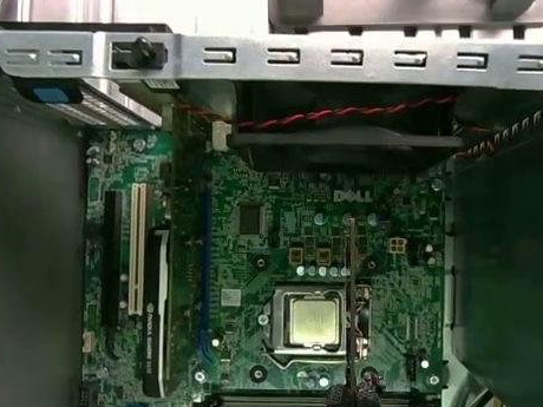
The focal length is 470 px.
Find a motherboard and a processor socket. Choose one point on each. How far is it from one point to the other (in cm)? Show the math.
Motherboard: at (221, 264), depth ≈ 31.8 cm
Processor socket: at (307, 312), depth ≈ 31.2 cm
Difference across the image ≈ 6.6 cm
Depth difference = 31.8 - 31.2 = 0.6 cm
Total distance = √(difference across the image² + depth difference²) = √(6.6² + 0.6²) = 6.6 cm
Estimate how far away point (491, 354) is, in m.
0.252
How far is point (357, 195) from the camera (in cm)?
31.9
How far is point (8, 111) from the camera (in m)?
0.240
